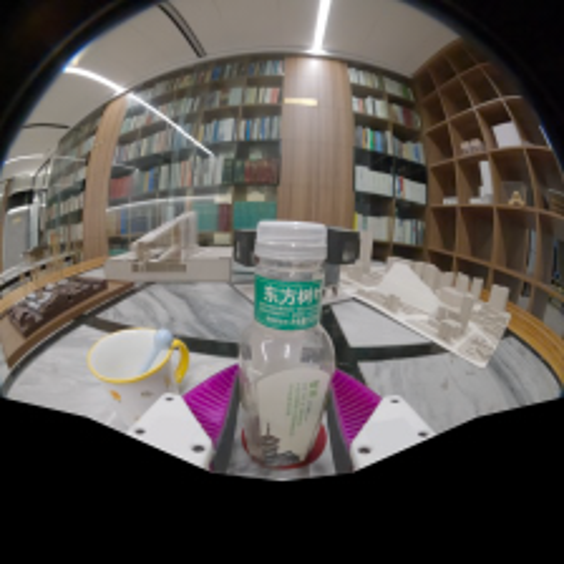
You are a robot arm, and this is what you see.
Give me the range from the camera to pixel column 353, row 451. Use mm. 61
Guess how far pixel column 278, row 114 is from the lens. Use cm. 195.0
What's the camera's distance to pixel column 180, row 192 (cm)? 204.7
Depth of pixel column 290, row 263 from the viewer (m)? 0.110
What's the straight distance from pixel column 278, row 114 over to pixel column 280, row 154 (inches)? 24.2
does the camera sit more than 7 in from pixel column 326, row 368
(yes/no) no
